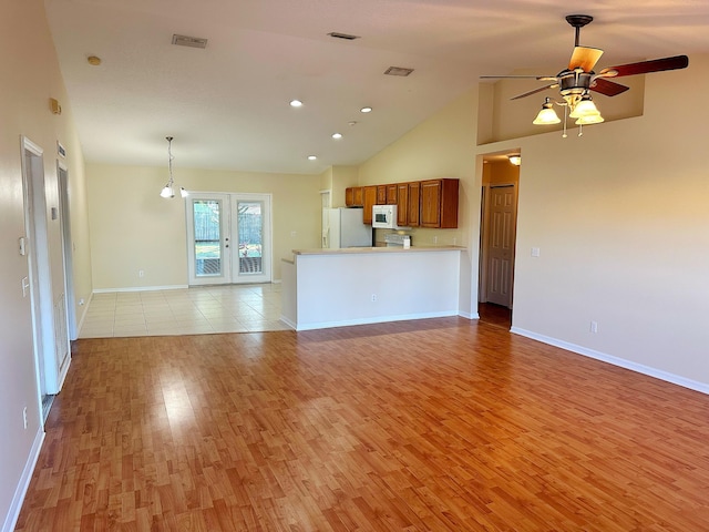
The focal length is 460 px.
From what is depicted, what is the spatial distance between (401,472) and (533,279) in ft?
12.0

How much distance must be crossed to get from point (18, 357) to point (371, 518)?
211 cm

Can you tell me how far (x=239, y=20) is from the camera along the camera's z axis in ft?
12.6

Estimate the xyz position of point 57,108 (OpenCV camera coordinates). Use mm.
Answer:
(-2752, -1460, 4246)

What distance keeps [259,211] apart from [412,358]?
6.19m

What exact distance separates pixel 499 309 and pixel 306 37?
16.5 ft

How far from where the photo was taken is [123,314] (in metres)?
6.86

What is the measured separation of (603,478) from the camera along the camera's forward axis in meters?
2.64

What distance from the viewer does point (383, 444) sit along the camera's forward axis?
9.88 feet

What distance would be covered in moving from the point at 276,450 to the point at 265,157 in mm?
6721

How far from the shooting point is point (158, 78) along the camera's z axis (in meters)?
5.08

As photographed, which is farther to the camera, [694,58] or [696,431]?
[694,58]

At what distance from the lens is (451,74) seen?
18.9 ft

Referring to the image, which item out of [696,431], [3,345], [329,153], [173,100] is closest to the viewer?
[3,345]

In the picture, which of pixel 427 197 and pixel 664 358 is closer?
pixel 664 358

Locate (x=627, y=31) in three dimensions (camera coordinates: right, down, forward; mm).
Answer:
(2051, -1760, 3447)

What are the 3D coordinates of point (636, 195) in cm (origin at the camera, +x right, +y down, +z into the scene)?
(271, -68, 441)

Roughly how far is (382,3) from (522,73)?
3047mm

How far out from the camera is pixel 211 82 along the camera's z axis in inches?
209

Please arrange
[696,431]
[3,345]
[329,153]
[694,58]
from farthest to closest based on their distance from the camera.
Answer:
[329,153], [694,58], [696,431], [3,345]

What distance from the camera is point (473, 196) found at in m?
6.44

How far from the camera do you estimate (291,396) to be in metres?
3.81

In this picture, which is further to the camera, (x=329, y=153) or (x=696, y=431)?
(x=329, y=153)
